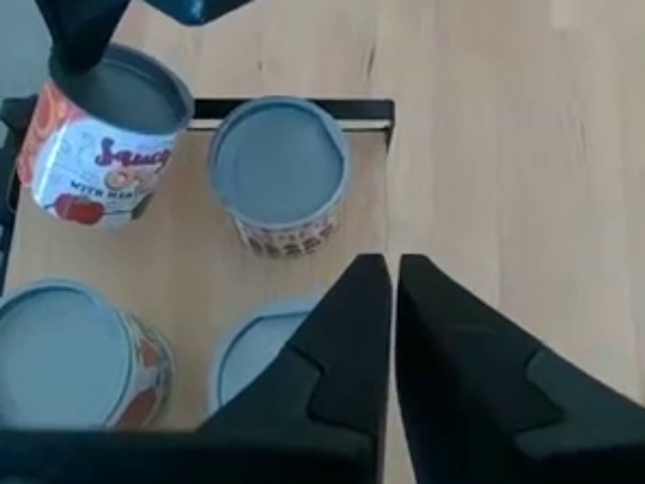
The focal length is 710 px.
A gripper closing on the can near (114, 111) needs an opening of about 6.0 cm.
